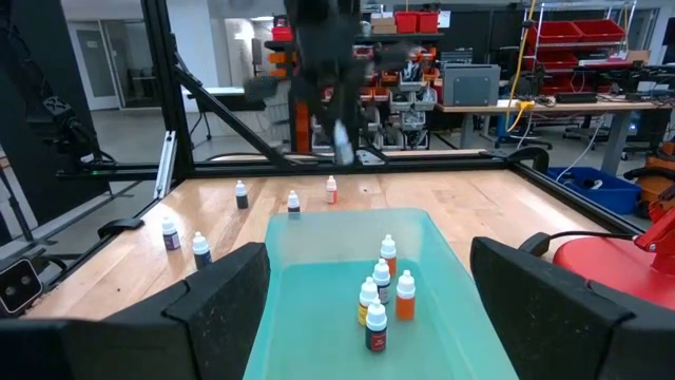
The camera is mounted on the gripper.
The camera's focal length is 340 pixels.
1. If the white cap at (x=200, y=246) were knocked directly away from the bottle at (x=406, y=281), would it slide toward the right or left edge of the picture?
left
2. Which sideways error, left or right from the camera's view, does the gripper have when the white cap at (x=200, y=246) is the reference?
right
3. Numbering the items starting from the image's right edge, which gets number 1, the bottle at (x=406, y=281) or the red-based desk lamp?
the red-based desk lamp
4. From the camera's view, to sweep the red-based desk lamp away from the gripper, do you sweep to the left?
no
